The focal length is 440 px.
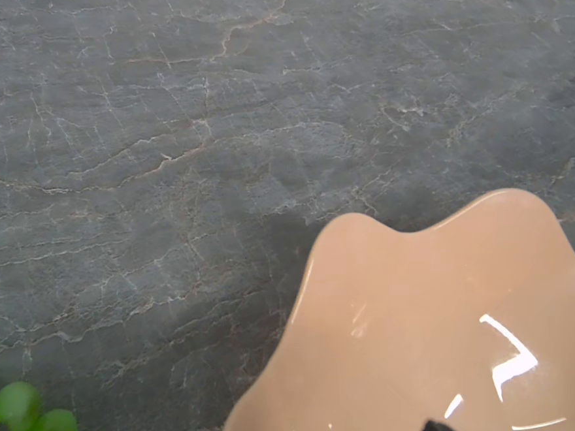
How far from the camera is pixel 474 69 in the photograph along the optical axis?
41.7 centimetres

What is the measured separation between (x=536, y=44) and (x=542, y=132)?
0.132 metres

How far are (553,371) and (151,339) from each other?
19.5 centimetres

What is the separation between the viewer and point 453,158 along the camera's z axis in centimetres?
34.3

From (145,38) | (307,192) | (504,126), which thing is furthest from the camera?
(504,126)

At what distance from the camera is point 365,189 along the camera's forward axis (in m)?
0.301

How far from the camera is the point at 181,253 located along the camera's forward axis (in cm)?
23.7

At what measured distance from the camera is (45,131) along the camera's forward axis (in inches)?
10.00

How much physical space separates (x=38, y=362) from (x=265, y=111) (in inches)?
8.25

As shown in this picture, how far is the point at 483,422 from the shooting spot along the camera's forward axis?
22.9cm

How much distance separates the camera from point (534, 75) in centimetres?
43.7

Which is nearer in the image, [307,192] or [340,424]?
[340,424]

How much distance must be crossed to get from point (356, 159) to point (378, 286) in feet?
0.408

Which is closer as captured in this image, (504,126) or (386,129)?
(386,129)

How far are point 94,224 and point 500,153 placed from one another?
299mm

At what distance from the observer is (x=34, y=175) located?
236mm

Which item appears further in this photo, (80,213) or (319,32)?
(319,32)

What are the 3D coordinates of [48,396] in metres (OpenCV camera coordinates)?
(-0.105, 0.074, 0.181)

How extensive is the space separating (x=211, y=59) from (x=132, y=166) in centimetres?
12.0

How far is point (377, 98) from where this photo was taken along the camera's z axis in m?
0.360

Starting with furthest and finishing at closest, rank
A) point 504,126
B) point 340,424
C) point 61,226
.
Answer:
point 504,126
point 61,226
point 340,424

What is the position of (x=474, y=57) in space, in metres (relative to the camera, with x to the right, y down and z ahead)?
(0.167, -0.137, 0.429)

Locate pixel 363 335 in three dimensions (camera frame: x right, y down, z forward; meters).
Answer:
(0.032, 0.050, 0.206)
